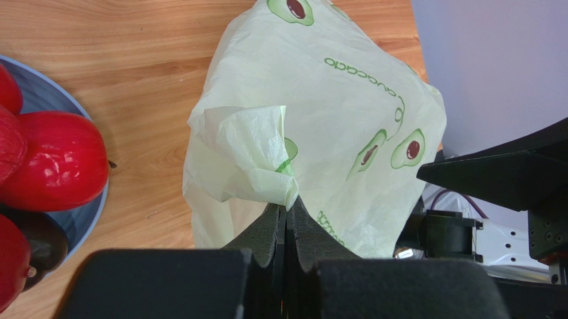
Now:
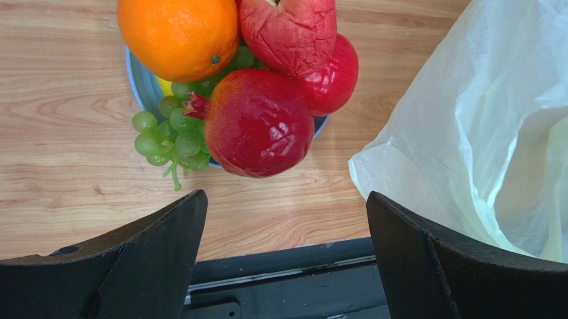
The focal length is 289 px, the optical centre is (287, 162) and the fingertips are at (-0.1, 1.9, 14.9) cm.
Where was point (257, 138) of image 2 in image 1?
out of view
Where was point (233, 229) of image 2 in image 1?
out of view
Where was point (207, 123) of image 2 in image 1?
out of view
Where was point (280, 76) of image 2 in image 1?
out of view
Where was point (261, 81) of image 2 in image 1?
out of view
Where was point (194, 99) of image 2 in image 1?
out of view
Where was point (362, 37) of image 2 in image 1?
[128, 97]
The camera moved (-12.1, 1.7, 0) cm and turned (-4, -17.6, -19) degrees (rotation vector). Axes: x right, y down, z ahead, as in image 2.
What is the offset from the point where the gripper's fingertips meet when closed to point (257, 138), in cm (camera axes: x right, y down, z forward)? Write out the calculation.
In image 1: out of view, so can't triangulate
Depth ~ 16.9 cm
Right of the camera = (x - centre x) * depth / focal length = (257 - 287) * 16.9 / 289 = -1.8 cm
Down from the camera = (y - centre y) * depth / focal length = (138 - 162) * 16.9 / 289 = -1.4 cm
From the fingertips = (right, down, depth) - fingertips = (-1.8, -1.4, 16.9) - (-0.1, 1.9, 14.9) = (-1.7, -3.3, 2.0) cm
If I closed now, would that point be between the fingertips? no
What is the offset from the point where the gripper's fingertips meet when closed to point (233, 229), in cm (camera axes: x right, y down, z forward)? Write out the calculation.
In image 1: out of view, so can't triangulate
Depth ~ 31.9 cm
Right of the camera = (x - centre x) * depth / focal length = (233 - 287) * 31.9 / 289 = -6.0 cm
Down from the camera = (y - centre y) * depth / focal length = (229 - 162) * 31.9 / 289 = 7.4 cm
From the fingertips = (right, down, depth) - fingertips = (-6.0, 7.4, 31.9) - (-0.1, 1.9, 14.9) = (-5.9, 5.5, 17.0) cm
If I closed now, would that point be between the fingertips? no
